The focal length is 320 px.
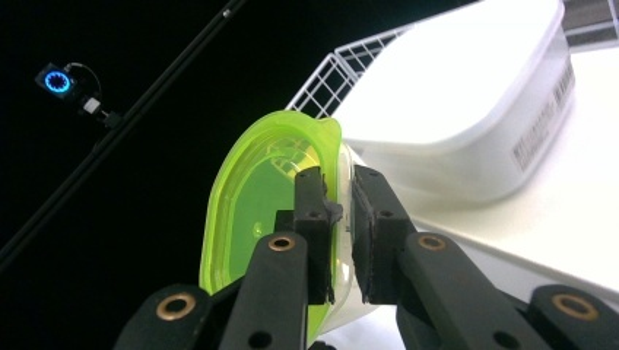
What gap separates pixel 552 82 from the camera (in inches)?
6.35

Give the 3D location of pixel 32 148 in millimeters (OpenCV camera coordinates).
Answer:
(-805, -81, 919)

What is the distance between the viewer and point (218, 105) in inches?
44.31

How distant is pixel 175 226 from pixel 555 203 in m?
1.152

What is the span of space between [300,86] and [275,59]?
14.2 centimetres

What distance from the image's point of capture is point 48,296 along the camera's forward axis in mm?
985

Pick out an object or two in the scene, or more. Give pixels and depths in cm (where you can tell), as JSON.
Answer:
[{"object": "tub", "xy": [467, 102], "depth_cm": 15.2}, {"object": "lid", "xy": [256, 197]}]

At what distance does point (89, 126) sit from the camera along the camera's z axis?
966 mm

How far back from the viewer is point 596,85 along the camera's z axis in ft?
0.597

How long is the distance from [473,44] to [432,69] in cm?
2.4

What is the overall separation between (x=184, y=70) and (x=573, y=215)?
111.1cm

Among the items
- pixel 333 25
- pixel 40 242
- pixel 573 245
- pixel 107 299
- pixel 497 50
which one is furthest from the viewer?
pixel 333 25

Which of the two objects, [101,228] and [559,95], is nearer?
[559,95]

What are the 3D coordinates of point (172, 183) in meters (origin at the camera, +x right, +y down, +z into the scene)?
(-0.471, 0.025, 1.102)

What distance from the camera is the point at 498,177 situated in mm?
162

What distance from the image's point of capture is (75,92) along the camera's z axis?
3.086 feet

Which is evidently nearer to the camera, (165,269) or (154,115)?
(154,115)

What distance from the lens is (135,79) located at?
3.263 ft
